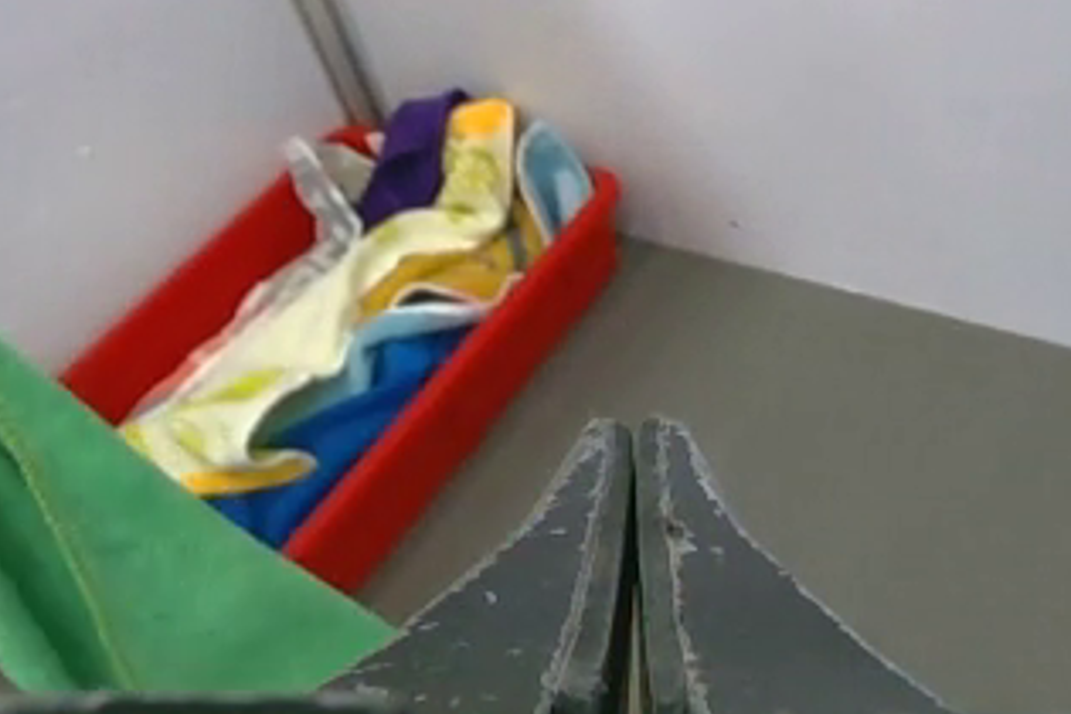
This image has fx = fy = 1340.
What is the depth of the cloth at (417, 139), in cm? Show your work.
Actual size ~ 9.6 cm
Edge pixels: (392, 217), (432, 97)
Apparent size = sqrt((432 - 392)**2 + (217 - 97)**2) = 126 px
Depth = focal length * actual size / apparent size = 1340 * 9.6 / 126 = 102.1 cm
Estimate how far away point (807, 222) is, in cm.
90.7
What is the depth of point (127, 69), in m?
0.94
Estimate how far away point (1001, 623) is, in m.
0.70
